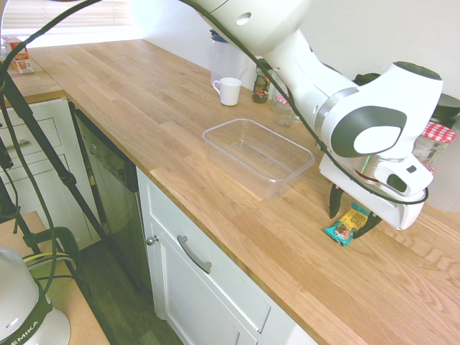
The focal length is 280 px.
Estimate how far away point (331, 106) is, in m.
0.39
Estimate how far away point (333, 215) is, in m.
0.63
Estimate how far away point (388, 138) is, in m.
0.38
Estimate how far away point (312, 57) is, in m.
0.42
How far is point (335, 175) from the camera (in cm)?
56.5
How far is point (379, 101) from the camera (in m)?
0.37
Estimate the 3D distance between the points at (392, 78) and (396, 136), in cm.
8.0
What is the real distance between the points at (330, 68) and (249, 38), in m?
0.25
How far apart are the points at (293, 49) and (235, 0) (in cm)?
18.1
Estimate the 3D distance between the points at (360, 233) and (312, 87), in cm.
32.1
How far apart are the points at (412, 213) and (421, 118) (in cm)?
15.3
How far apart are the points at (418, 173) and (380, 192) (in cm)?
6.7
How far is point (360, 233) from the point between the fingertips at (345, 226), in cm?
4.6
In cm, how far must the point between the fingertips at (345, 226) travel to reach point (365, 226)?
6.5
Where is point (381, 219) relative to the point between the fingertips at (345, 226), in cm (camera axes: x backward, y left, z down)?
9.7, -2.6, -3.2
